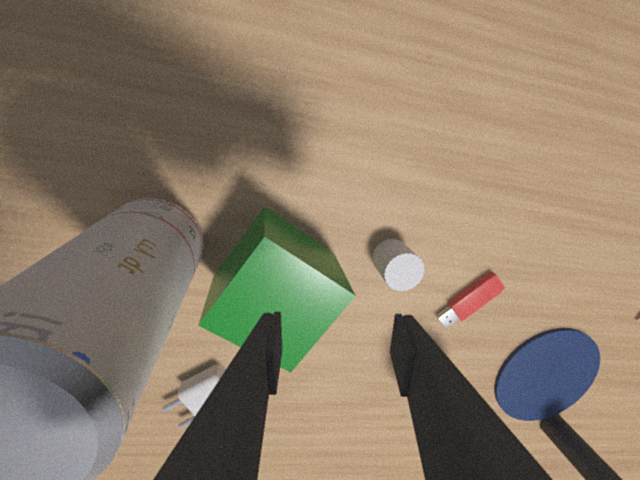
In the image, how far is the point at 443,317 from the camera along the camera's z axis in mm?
247

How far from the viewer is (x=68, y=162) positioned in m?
0.181

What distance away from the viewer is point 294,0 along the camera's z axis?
17.2cm

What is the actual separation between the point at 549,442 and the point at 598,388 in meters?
0.069

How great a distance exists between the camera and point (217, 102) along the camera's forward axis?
7.18 inches

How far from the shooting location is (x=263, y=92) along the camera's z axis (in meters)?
0.184

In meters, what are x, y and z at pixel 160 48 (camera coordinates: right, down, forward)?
(-0.079, -0.095, 0.170)

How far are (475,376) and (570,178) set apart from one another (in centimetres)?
16.6

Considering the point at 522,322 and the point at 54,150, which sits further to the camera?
the point at 522,322

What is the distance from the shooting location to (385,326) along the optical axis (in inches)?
9.81

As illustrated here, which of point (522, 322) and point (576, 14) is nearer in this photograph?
point (576, 14)

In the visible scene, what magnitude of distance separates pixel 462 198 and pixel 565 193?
7.5cm

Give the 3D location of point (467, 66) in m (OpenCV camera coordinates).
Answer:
(0.084, -0.099, 0.195)

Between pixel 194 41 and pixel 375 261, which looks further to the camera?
pixel 375 261

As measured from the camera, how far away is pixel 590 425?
1.066 feet

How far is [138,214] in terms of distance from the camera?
16.1 centimetres

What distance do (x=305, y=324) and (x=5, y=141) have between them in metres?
0.178
